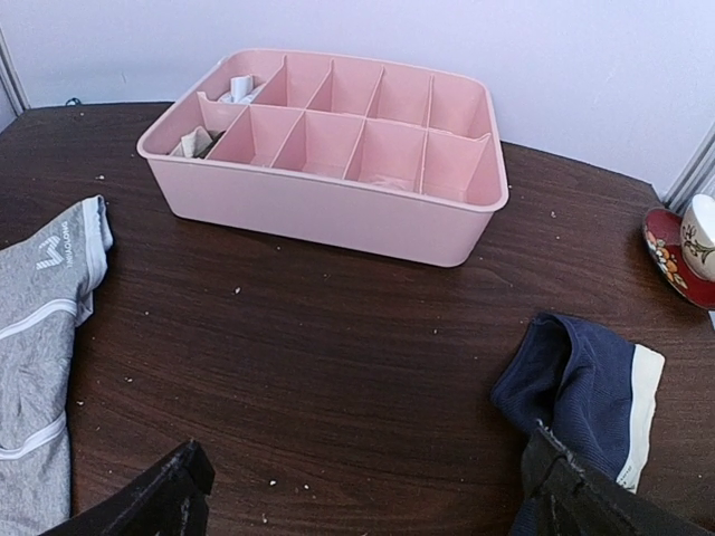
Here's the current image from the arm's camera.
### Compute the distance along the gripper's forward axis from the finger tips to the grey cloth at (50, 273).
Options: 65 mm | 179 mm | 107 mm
179 mm

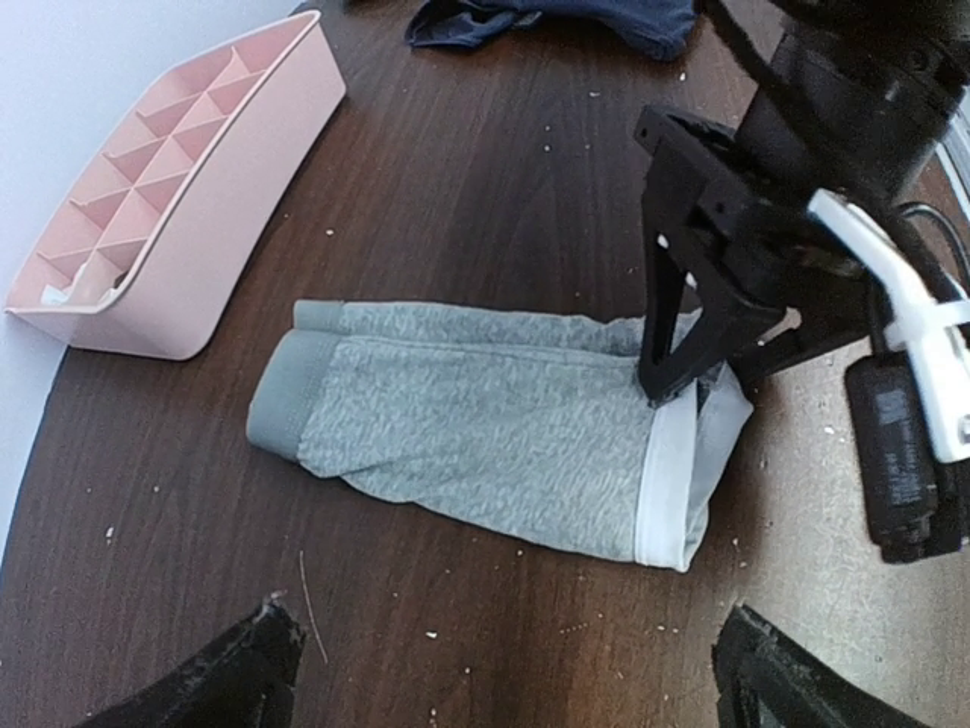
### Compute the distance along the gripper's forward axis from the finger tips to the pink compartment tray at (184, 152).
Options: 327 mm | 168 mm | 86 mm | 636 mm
327 mm

